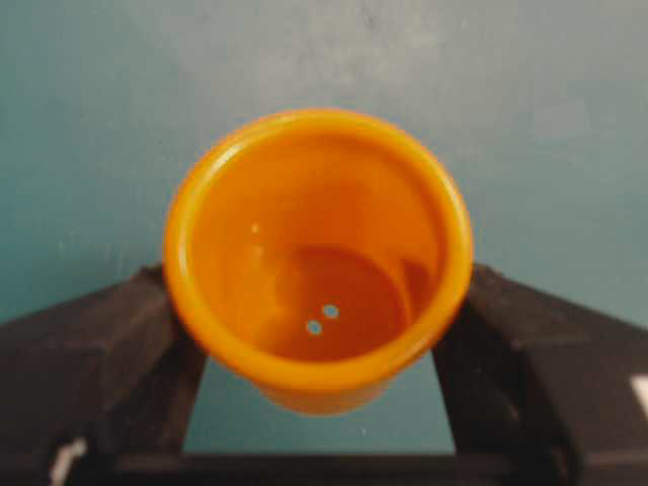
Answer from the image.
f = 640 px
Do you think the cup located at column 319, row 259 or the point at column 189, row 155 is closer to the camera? Of the cup located at column 319, row 259 and the point at column 189, row 155, the camera is closer to the cup located at column 319, row 259.
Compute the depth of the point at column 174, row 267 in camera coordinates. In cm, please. Seen from the camera, the point at column 174, row 267 lies at a depth of 11 centimeters.
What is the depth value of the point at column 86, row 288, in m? In this image, the depth of the point at column 86, row 288 is roughly 0.23 meters.
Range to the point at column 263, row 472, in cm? The distance between the lens and the point at column 263, row 472 is 8 centimeters.
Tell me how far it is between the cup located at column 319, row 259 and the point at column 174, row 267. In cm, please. Measured point to point, the cup located at column 319, row 259 and the point at column 174, row 267 are 5 centimeters apart.
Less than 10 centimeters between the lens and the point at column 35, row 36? No.
